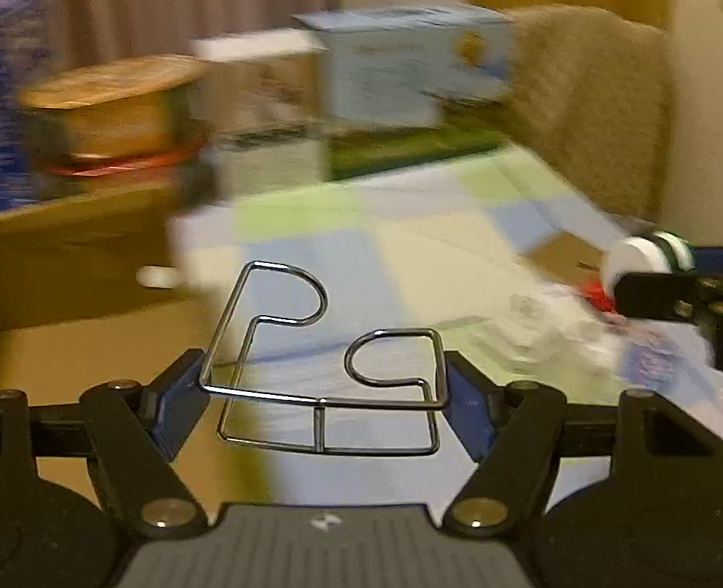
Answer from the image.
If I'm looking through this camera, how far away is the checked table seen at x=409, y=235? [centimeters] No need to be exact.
Looks like 59 cm.
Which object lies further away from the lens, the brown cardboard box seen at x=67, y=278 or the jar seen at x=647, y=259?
The brown cardboard box, I'd say.
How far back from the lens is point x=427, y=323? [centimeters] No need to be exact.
It's about 48 cm away.
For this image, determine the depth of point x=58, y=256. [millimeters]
About 417 mm from the camera.
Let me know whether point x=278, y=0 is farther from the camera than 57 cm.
Yes
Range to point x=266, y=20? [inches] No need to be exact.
Looks like 55 in.
